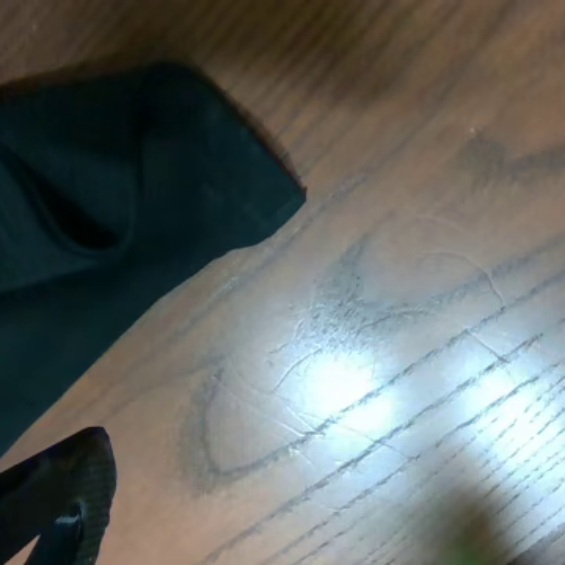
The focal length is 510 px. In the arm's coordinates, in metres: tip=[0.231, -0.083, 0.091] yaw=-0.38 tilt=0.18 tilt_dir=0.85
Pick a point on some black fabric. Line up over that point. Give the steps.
Black fabric: pixel (55, 196)
Spot straight below the gripper: (344, 300)
Error right in the image ≈ -0.102 m
Error up in the image ≈ 0.040 m
Image right, in the arm's axes = (cos(yaw), sin(yaw)) = (cos(-0.38), sin(-0.38)) = (0.929, -0.371)
Image up, in the arm's axes = (-sin(yaw), cos(yaw)) = (0.371, 0.929)
Move = error right · image right + error up · image up = -0.102 · (0.929, -0.371) + 0.040 · (0.371, 0.929) = (-0.080, 0.075) m
New position = tip + move = (0.231, -0.083) + (-0.080, 0.075) = (0.151, -0.008) m
Distance to move = √((-0.080)² + 0.075²) = 0.110 m
Already lined up (within 0.02 m)? 0.110 ≥ 0.02, so no
